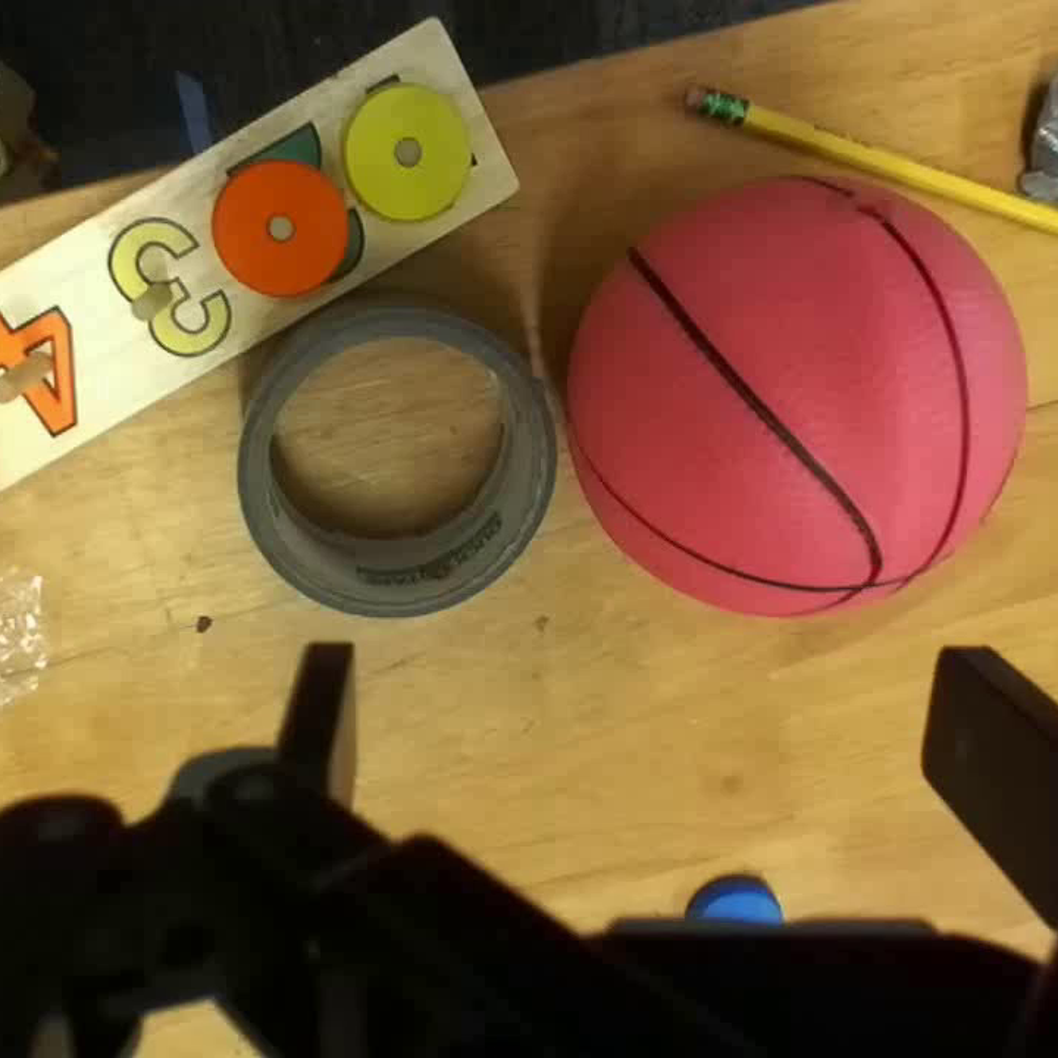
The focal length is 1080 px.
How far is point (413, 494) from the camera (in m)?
0.360
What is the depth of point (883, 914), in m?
0.450
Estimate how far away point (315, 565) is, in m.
0.326
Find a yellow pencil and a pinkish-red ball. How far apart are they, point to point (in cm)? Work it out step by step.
Yellow pencil: pixel (936, 180), depth: about 33.7 cm
Pinkish-red ball: pixel (798, 398), depth: about 24.4 cm
Difference across the image: about 10.9 cm
Depth difference = 33.7 - 24.4 = 9.3 cm
Distance = sqrt(difference across the image^2 + depth difference^2) = sqrt(10.9^2 + 9.3^2) = 14.3 cm
